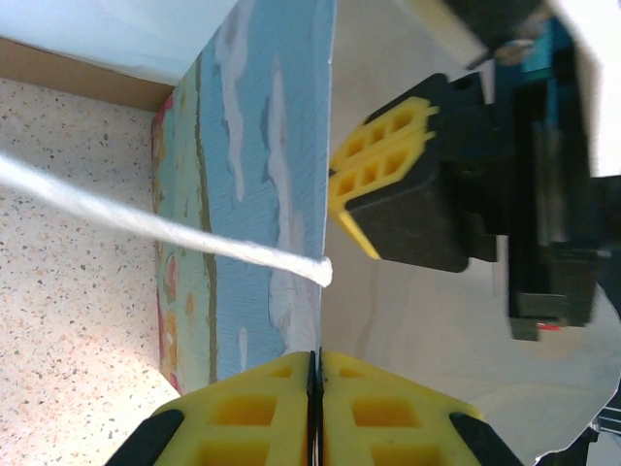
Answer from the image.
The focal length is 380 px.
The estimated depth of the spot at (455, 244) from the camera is 13.1 centimeters.
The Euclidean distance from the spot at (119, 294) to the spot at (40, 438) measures 10.4 centimeters.
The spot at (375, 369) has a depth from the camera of 7.8 centimeters.
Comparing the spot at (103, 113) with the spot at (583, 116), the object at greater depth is the spot at (103, 113).
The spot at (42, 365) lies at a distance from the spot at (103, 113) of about 19.5 centimeters.
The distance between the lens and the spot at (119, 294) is 29.1 centimeters.
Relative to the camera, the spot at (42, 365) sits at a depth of 25.8 centimeters.
